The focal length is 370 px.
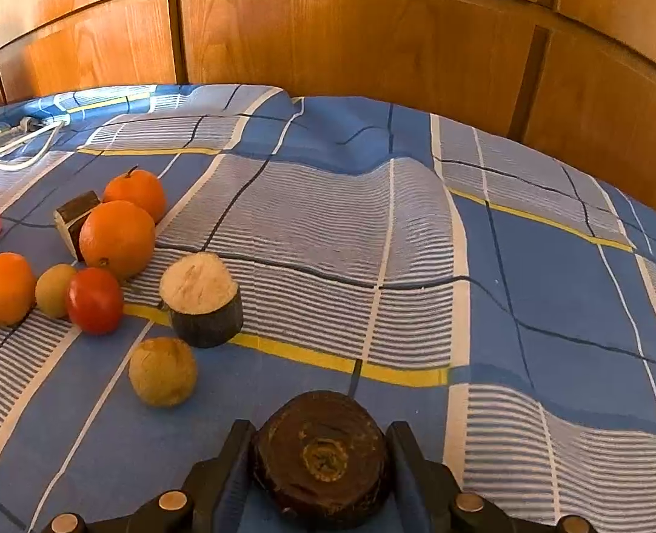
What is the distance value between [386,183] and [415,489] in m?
0.191

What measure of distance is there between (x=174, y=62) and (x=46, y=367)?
398mm

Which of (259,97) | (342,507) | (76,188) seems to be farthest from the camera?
(259,97)

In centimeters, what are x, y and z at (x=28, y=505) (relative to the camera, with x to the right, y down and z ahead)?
(-11.0, 8.0, 8.0)

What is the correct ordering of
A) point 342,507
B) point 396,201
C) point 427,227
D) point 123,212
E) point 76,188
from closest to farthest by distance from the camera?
point 342,507, point 123,212, point 427,227, point 396,201, point 76,188

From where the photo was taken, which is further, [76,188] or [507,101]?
[507,101]

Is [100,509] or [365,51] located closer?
[100,509]

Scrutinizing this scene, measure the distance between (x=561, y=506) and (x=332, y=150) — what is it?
0.268 metres

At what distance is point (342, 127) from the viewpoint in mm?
306

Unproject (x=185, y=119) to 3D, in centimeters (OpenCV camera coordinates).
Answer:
(-12.7, -13.8, 30.5)

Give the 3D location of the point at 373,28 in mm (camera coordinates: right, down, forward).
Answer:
(47, -250, 329)

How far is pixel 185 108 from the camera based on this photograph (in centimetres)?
36.2

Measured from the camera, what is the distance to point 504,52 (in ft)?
1.019

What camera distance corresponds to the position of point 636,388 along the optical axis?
138 mm

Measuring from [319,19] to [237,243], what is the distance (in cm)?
28.8

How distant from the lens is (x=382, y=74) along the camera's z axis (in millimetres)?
359

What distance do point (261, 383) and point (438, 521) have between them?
88 mm

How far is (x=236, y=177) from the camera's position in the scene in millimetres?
248

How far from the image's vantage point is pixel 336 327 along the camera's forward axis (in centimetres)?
15.8

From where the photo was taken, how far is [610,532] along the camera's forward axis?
0.084m

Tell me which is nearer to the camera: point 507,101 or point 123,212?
point 123,212

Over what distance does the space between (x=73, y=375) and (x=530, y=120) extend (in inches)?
17.71

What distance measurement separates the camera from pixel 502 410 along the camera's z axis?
0.380ft
